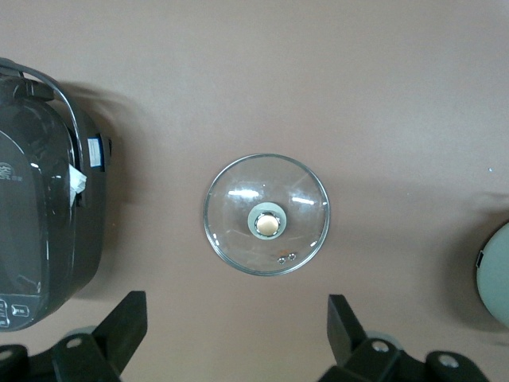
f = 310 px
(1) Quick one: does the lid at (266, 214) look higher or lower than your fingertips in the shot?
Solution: higher
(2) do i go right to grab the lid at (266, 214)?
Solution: yep
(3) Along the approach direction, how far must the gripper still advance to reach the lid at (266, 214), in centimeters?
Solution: 37.9 centimeters
